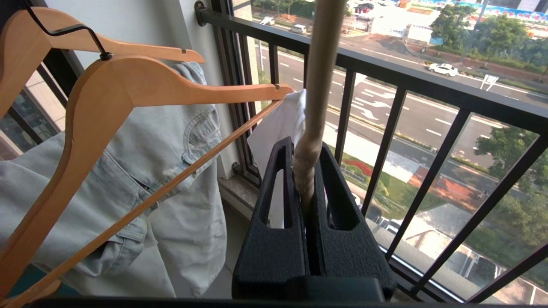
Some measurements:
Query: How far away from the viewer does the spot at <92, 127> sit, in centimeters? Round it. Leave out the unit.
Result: 25
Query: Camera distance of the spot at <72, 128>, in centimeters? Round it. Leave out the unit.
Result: 24
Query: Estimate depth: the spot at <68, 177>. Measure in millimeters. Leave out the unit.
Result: 259
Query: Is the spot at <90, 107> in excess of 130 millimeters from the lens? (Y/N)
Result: Y
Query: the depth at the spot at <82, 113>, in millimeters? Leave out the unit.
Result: 240
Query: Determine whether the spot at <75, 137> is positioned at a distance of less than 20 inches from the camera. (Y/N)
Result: Y
